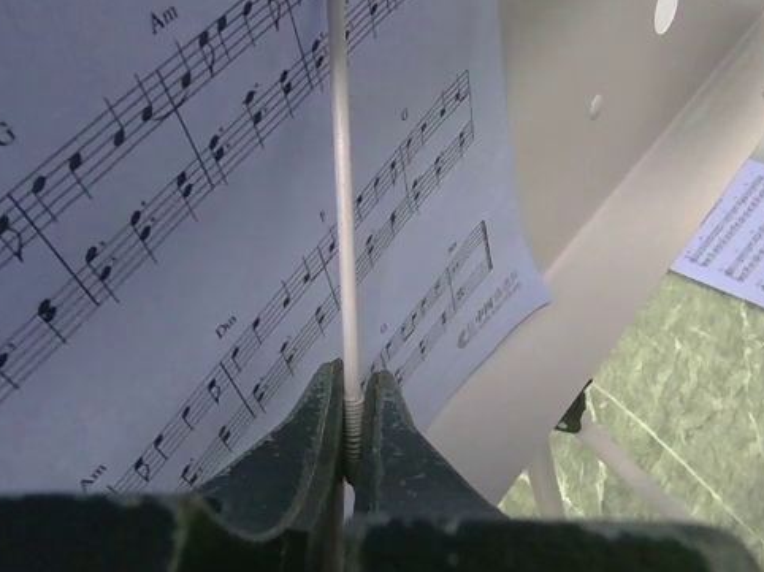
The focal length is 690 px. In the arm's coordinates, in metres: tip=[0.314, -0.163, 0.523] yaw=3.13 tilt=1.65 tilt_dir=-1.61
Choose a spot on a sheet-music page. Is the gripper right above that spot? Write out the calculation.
Sheet-music page: pixel (38, 203)
Spot straight below the gripper: below the image
Gap right in the image ≈ -0.042 m
Gap up in the image ≈ 0.007 m
Image right, in the arm's axes = (cos(yaw), sin(yaw)) = (cos(3.13), sin(3.13)) = (-1.000, 0.012)
Image up, in the arm's axes = (-sin(yaw), cos(yaw)) = (-0.012, -1.000)
Move = gap right · image right + gap up · image up = -0.042 · (-1.000, 0.012) + 0.007 · (-0.012, -1.000) = (0.042, -0.008) m
Target = tip + move = (0.314, -0.163) + (0.042, -0.008) = (0.356, -0.171) m
Distance to move = √(0.042² + (-0.008)²) = 0.043 m
Lined up (within 0.02 m)? 0.043 ≥ 0.02, so no
